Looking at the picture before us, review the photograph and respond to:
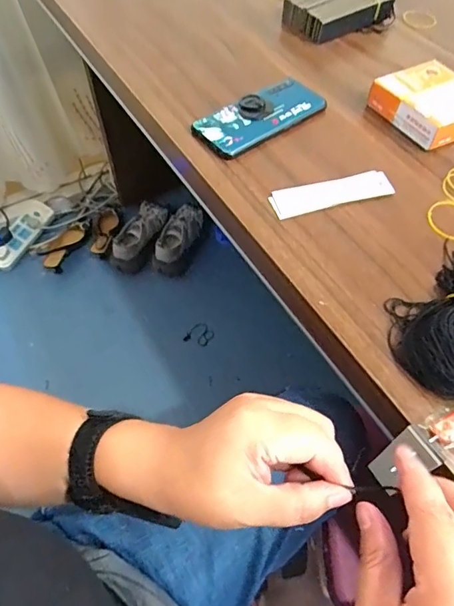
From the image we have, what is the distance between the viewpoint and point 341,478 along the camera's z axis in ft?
0.799

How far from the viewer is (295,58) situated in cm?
66.4

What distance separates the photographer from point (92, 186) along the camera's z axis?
1464mm

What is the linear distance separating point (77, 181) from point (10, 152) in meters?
0.209

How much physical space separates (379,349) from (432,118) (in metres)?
0.287

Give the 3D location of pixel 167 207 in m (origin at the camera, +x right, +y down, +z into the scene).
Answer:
(-0.184, -0.294, 1.387)

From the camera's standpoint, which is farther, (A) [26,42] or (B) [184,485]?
(A) [26,42]

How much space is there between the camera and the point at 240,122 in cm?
52.3

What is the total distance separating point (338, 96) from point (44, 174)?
3.177ft

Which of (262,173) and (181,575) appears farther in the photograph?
(262,173)

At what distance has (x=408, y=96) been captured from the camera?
515 millimetres

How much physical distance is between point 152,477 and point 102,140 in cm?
128.1

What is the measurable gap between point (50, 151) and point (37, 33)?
1.244 ft

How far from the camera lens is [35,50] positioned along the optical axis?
1137mm

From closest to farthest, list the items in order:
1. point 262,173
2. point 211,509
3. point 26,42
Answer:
1. point 211,509
2. point 262,173
3. point 26,42

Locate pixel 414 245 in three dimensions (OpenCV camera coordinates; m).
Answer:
(0.182, -0.056, 0.438)

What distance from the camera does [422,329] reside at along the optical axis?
0.363m

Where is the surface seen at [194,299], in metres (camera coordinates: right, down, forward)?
(-0.094, -0.010, 1.281)

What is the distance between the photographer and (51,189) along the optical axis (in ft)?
4.421

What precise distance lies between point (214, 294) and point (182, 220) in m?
0.268

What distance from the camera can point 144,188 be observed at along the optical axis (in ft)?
4.657

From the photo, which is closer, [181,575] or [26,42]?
[181,575]

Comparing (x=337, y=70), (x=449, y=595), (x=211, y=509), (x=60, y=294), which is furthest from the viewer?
(x=60, y=294)
